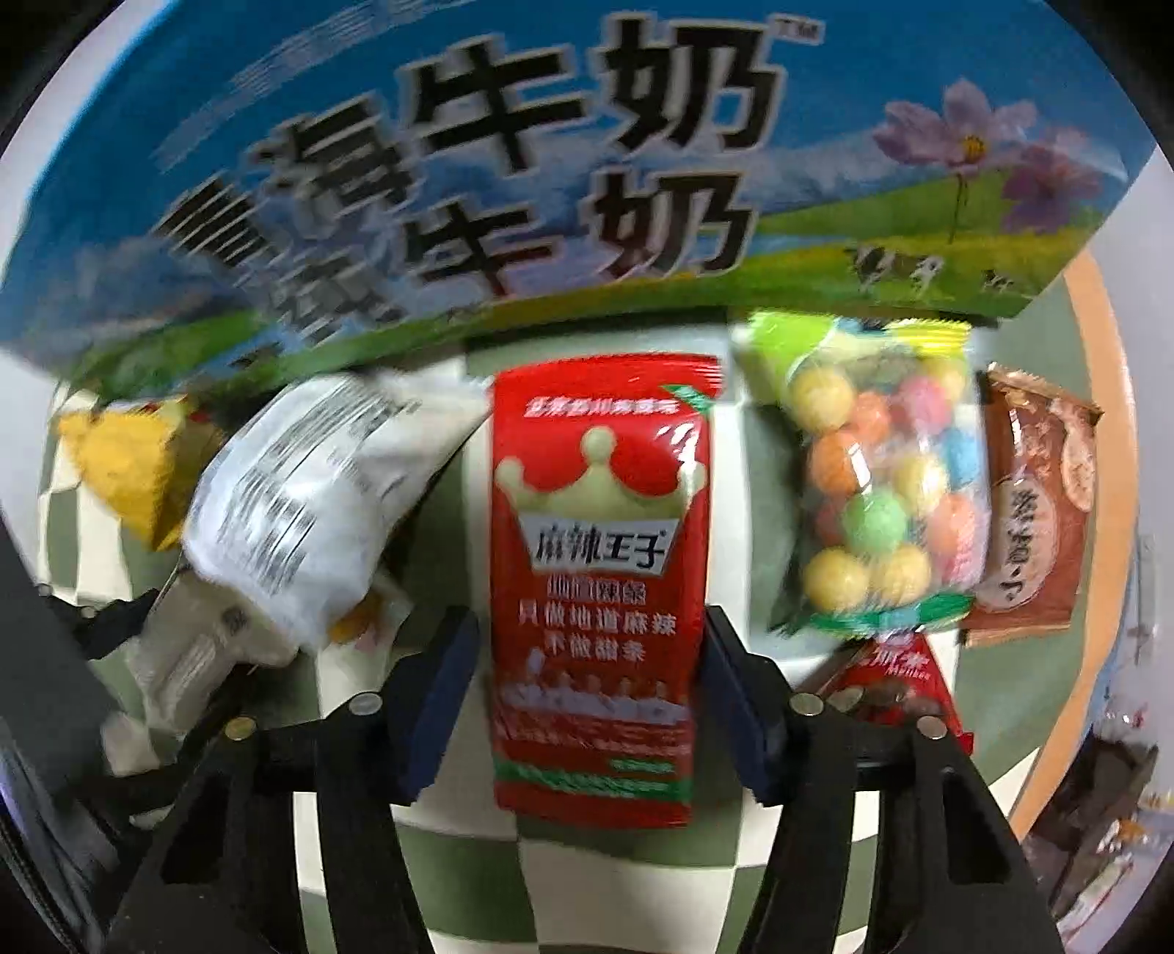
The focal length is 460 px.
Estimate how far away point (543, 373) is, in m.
0.109
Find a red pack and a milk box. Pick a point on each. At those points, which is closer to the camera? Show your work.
Red pack: pixel (599, 588), depth ≈ 10.5 cm
Milk box: pixel (514, 169), depth ≈ 7.0 cm
Compare the depths: 7.0 < 10.5
Closer: milk box
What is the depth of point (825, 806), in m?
0.049
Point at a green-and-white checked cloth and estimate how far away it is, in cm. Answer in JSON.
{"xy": [580, 874], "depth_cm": 12.0}
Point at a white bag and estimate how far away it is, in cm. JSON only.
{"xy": [294, 507], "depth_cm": 9.4}
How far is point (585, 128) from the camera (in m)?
0.061
